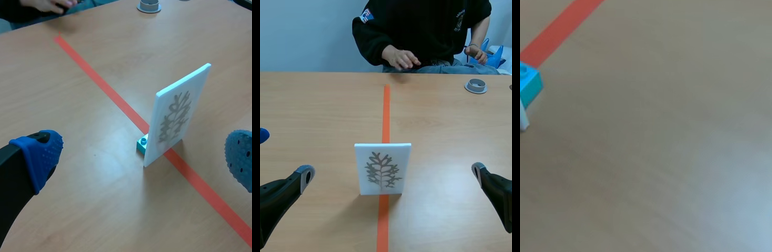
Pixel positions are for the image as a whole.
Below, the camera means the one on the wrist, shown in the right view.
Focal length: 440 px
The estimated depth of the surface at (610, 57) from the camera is 0.358 m.
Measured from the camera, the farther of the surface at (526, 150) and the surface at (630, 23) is the surface at (630, 23).
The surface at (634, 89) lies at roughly 0.344 m from the camera.
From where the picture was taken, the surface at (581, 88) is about 0.345 m away.
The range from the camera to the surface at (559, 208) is 0.301 m.
